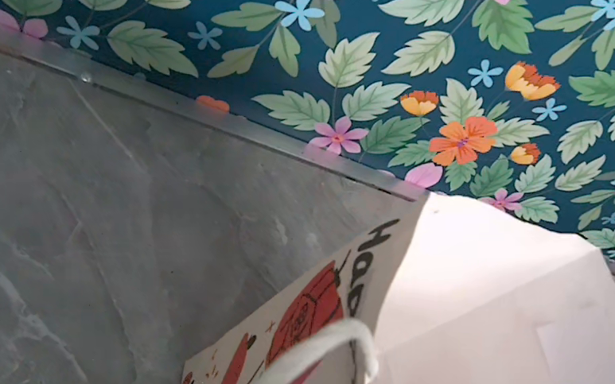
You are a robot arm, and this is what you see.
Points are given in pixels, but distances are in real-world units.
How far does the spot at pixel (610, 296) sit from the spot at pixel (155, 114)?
0.380 meters

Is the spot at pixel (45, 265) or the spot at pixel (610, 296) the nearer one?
the spot at pixel (610, 296)

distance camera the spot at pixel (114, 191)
0.433 meters

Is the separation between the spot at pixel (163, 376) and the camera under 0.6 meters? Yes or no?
yes

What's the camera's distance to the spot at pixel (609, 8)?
0.421 meters

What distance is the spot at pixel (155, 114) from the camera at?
0.479 meters

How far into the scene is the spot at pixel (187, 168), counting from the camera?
0.471 meters

